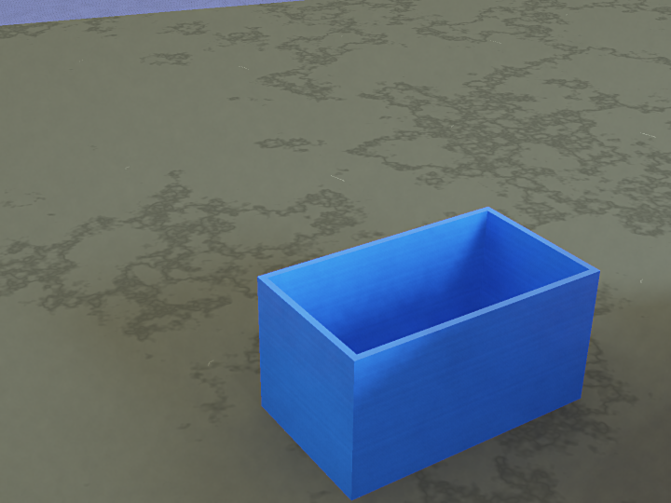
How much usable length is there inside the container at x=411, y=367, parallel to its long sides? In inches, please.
4.7 inches

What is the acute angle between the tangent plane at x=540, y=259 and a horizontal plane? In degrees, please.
90 deg

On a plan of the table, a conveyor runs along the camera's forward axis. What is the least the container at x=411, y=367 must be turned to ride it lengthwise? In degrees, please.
57 deg

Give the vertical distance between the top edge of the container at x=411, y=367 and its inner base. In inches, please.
2.5 inches

